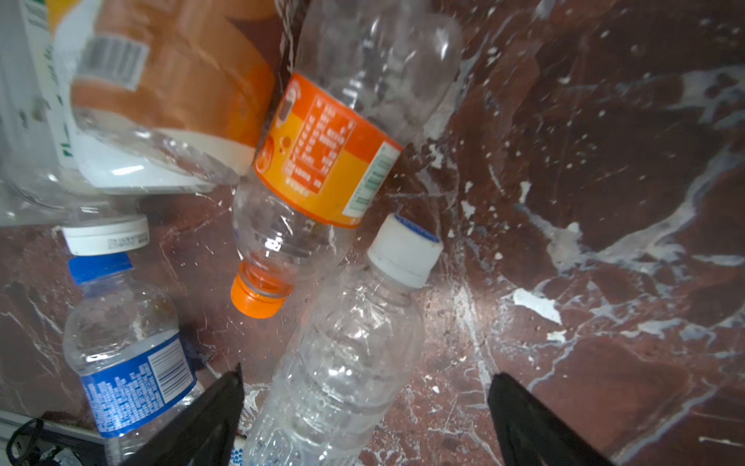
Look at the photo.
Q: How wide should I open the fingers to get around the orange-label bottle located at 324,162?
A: 5.1 centimeters
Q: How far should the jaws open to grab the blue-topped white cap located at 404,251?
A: 2.9 centimeters
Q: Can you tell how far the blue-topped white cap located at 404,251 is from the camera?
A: 11.6 centimeters
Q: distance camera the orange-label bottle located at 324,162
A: 10.4 centimeters
